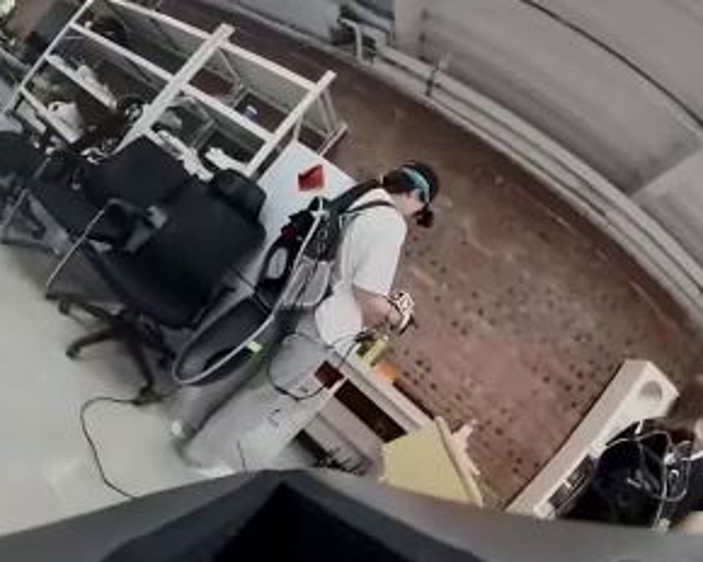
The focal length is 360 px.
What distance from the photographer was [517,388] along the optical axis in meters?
2.282

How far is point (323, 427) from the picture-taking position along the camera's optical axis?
2190 millimetres

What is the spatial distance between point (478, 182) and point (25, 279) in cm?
271.6

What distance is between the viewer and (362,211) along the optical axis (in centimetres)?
133.8

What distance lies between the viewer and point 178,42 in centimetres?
243.7

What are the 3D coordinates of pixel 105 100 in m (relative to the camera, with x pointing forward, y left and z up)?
(2.136, 1.727, 1.370)

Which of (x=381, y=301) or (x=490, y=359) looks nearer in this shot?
(x=381, y=301)

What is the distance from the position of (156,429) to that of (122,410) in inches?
6.57

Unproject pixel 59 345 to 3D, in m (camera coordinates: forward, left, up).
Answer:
(1.184, 1.182, -0.265)

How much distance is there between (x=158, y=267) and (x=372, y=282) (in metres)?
1.055

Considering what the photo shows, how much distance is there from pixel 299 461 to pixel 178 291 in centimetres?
124.2

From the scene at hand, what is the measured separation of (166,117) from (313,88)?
3.738ft

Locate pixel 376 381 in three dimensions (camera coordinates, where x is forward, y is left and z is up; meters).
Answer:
(2.143, -0.160, -0.588)

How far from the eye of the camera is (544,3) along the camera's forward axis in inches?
62.79

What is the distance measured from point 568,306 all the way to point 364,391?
56.17 inches

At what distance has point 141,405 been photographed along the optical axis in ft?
4.389

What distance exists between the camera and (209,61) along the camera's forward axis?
8.077 feet

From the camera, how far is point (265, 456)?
5.918ft

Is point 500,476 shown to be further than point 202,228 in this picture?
Yes

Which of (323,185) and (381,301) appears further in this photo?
(323,185)

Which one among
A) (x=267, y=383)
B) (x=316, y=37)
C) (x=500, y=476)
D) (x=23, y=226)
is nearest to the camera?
(x=267, y=383)

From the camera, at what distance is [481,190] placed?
245.8 centimetres

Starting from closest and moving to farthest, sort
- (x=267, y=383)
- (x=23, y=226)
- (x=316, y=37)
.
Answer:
(x=267, y=383) → (x=23, y=226) → (x=316, y=37)
